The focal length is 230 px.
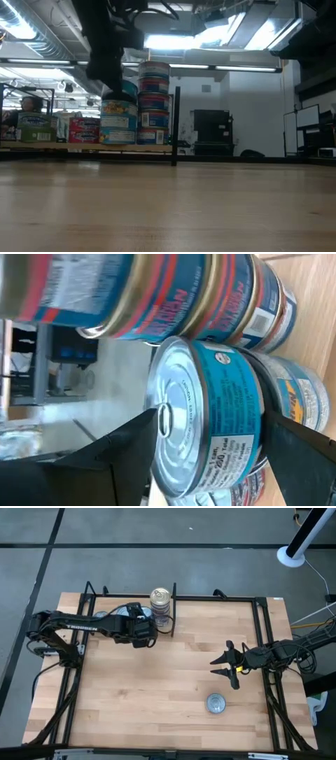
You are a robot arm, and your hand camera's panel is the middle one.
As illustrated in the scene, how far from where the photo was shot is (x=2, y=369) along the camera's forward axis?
2.50 meters

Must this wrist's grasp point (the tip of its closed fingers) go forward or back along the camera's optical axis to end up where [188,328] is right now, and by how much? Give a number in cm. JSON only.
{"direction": "forward", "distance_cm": 2.5}

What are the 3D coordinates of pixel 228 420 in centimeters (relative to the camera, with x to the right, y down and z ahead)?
(2.7, 1.8, 9.7)

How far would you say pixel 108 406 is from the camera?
2.51 meters

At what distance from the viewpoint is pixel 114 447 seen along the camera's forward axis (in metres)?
0.07

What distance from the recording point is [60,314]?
0.10 m

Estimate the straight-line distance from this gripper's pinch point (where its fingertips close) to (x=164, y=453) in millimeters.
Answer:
33

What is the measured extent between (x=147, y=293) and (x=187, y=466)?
0.08m

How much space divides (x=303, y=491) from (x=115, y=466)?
60 mm

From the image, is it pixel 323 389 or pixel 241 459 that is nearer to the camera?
pixel 241 459

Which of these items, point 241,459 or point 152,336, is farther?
point 152,336

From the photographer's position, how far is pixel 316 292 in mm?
182

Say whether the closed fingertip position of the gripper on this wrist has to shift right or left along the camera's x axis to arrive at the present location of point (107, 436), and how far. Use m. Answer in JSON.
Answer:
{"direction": "left", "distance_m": 0.041}

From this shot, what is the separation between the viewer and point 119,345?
2345 millimetres

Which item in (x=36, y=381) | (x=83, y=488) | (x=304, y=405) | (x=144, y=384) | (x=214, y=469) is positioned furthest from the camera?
(x=36, y=381)

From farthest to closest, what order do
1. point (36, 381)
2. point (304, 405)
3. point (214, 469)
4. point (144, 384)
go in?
point (36, 381) > point (144, 384) > point (304, 405) > point (214, 469)

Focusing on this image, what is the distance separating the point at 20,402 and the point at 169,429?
307.3cm

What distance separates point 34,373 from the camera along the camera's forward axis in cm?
267.9

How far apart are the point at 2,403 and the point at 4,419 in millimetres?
1733

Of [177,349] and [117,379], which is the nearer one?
[177,349]

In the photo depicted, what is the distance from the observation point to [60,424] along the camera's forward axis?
3.76m

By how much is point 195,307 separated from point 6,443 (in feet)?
15.59

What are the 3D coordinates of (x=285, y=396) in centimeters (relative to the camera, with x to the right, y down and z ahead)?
(6.7, 0.9, 12.2)

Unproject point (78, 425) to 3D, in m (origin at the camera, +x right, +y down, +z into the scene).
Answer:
(-1.205, 0.625, 3.191)

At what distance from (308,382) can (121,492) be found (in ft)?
0.45

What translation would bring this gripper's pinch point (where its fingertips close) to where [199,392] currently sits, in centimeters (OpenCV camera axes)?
(-0.6, -1.5, -1.0)

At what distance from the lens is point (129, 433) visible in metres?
0.08
